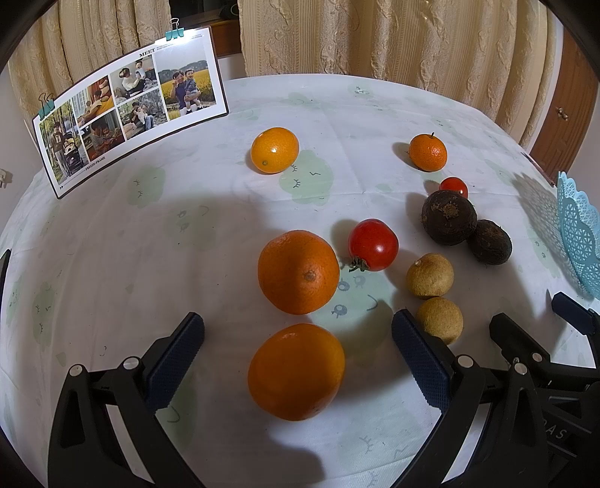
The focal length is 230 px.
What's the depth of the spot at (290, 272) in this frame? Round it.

That's 9 centimetres.

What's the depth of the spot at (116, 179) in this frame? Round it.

That's 20 centimetres.

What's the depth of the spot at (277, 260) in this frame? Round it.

That's 10 centimetres.

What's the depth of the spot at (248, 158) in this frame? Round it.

That's 20 centimetres.

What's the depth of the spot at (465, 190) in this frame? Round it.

That's 15 centimetres.

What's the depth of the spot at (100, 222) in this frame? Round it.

That's 16 centimetres.

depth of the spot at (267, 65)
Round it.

Estimated at 46 centimetres.

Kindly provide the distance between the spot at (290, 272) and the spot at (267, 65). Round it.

The distance is about 62 centimetres.

